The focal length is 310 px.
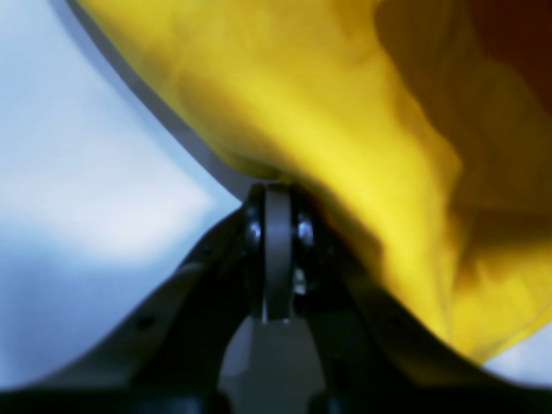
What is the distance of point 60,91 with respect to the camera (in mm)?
113

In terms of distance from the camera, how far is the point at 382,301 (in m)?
0.069

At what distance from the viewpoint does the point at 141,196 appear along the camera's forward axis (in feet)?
0.375

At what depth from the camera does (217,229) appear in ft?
0.305

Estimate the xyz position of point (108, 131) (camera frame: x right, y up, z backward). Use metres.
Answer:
(-0.062, 0.028, -0.114)

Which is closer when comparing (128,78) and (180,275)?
(180,275)

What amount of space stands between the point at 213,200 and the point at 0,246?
7.8 cm

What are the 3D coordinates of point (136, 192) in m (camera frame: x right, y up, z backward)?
(-0.051, 0.005, -0.114)

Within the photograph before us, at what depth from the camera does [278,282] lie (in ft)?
0.309

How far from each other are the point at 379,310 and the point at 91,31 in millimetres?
136

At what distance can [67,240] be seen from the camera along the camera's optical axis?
112 mm

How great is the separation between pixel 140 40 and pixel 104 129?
0.034 m

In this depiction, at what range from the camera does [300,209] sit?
0.097 meters

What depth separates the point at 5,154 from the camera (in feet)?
0.364

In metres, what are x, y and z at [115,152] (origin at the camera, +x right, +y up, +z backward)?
(-0.059, 0.020, -0.114)

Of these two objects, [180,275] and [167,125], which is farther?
[167,125]

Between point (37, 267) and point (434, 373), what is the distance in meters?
0.128

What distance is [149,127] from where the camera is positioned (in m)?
0.116

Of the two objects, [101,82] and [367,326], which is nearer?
[367,326]

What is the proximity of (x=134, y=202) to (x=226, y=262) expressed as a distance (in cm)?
5.3

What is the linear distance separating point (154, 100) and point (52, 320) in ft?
0.293
